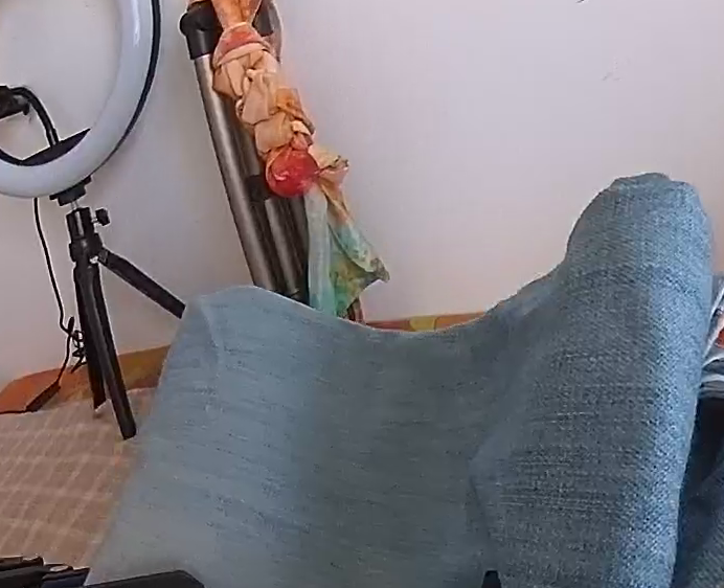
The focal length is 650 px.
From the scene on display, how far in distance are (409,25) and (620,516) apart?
15.40 inches

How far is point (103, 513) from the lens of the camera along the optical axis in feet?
1.521

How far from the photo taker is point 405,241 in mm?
491

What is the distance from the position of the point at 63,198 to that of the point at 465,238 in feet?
1.138

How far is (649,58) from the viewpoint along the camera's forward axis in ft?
1.151

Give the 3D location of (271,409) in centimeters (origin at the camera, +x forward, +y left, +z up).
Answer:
(19.1, 2.8, -3.3)

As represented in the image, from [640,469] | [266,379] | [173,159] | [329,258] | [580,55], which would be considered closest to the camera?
[640,469]

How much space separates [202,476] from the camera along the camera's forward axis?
0.179m

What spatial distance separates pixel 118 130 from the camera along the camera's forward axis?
1.580 feet

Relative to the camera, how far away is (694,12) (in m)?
0.323

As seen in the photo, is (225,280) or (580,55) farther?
(225,280)

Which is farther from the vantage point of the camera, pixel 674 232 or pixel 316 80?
pixel 316 80

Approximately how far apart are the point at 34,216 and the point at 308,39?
0.400 meters

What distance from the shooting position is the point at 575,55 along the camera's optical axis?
371 millimetres

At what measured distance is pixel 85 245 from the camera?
530mm

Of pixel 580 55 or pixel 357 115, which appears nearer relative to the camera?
pixel 580 55

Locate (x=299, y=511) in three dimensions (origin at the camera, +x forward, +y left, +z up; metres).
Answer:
(0.165, 0.018, -0.056)

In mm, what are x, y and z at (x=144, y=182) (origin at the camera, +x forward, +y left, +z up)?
(556, 200, 104)

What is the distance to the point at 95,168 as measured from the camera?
1.648 feet

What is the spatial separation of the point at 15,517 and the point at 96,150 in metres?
0.325

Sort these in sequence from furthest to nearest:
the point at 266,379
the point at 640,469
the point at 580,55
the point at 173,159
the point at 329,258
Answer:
the point at 173,159 > the point at 329,258 > the point at 580,55 > the point at 266,379 > the point at 640,469

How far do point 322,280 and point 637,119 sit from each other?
0.759 ft

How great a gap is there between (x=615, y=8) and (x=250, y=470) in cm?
33.0
